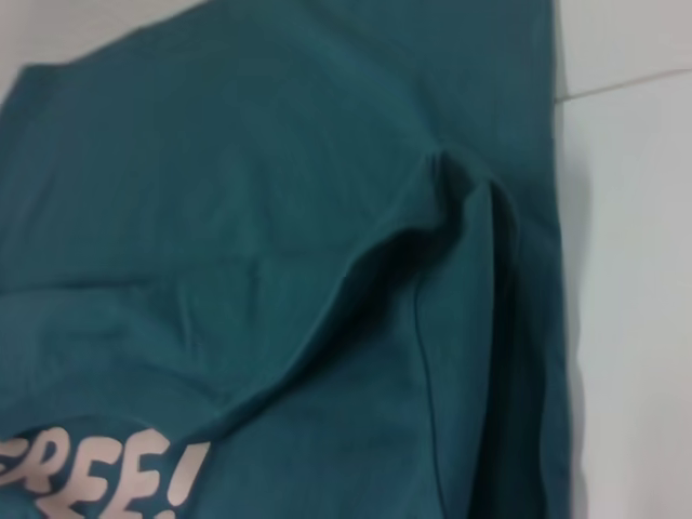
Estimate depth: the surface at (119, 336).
Around 39.3 centimeters.
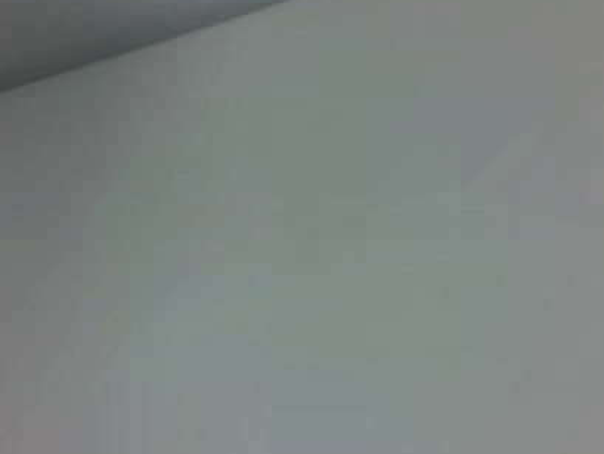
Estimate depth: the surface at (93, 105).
Around 73.3 centimeters.
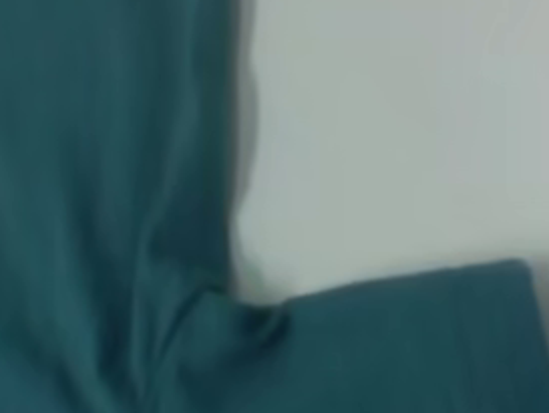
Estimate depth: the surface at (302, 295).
Around 26.6 centimeters.
